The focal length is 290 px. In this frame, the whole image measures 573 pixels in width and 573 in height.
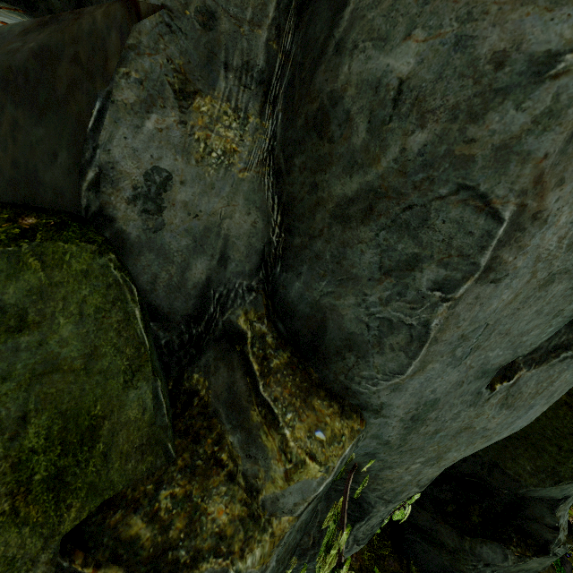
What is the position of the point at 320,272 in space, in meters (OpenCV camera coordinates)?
(0.19, -0.08, 1.60)

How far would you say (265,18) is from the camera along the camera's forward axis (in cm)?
154

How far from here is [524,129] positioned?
98cm

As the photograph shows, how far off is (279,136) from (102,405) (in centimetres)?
159

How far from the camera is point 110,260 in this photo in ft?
4.21

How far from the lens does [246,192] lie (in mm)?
1562

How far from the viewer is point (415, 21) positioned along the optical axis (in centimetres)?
104

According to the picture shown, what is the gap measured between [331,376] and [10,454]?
151cm

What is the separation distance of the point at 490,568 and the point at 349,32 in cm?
746

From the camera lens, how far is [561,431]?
12.5ft

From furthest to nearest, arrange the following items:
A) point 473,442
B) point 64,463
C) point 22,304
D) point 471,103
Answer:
1. point 473,442
2. point 64,463
3. point 22,304
4. point 471,103

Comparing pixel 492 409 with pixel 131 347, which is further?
pixel 492 409

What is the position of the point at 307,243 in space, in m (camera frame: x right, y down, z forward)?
(0.12, -0.24, 1.58)

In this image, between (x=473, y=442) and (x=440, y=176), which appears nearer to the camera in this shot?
(x=440, y=176)

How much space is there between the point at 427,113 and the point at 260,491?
1.87 meters

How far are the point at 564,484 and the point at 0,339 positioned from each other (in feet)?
19.3

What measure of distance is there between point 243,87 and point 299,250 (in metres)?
0.94

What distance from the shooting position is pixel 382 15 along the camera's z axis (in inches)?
42.8

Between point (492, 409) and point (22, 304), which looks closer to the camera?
point (22, 304)

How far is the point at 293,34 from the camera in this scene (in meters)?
1.56

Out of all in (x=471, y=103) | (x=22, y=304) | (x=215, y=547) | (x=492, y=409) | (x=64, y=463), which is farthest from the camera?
(x=492, y=409)

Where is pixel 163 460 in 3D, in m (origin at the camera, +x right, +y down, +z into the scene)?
(-0.62, 0.87, 1.43)

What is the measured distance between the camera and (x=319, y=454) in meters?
1.49
